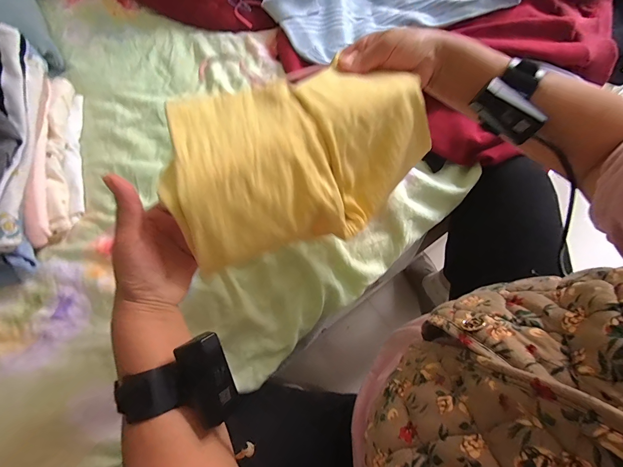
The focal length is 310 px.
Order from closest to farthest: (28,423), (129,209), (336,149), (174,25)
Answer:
(129,209) < (336,149) < (28,423) < (174,25)

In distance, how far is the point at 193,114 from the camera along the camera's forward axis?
11.02 inches

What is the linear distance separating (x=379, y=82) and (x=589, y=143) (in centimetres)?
22.4

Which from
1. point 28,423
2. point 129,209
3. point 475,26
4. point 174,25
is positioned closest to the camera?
point 129,209

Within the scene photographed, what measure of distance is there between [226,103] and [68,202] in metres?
0.386

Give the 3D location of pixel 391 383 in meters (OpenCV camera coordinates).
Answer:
(0.071, 0.133, 0.271)

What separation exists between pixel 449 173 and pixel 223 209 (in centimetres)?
41.8

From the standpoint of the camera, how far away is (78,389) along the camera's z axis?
0.381m

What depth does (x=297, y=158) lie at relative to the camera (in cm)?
29.2

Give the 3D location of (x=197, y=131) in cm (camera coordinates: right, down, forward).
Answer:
(-10.1, -9.0, 27.2)

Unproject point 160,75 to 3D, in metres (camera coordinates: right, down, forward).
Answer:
(-0.298, -0.312, 0.603)

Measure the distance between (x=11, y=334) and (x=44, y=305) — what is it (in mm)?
51

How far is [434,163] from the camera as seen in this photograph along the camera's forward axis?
51.8 cm

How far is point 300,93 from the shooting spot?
0.994ft

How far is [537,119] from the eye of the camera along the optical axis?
12.08 inches

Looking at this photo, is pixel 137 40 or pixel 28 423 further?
pixel 137 40

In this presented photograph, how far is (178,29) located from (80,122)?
27.5cm

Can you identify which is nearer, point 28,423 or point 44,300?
point 28,423

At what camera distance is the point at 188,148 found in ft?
0.865

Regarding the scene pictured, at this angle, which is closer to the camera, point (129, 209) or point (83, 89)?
point (129, 209)

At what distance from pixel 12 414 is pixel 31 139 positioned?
381 mm

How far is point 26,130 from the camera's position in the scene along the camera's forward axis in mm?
460

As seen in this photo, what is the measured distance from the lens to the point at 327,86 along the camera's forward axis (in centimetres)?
31.6
